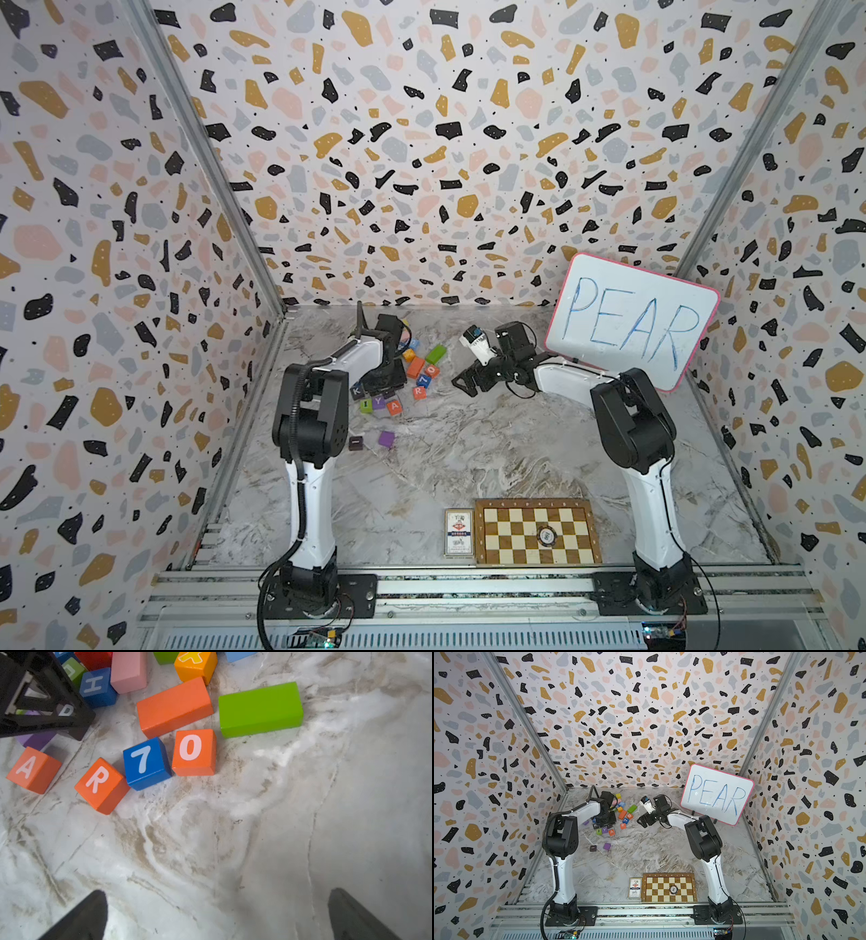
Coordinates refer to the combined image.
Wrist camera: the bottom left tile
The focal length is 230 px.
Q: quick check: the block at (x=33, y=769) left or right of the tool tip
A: left
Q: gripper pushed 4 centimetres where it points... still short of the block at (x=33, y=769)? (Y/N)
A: Y
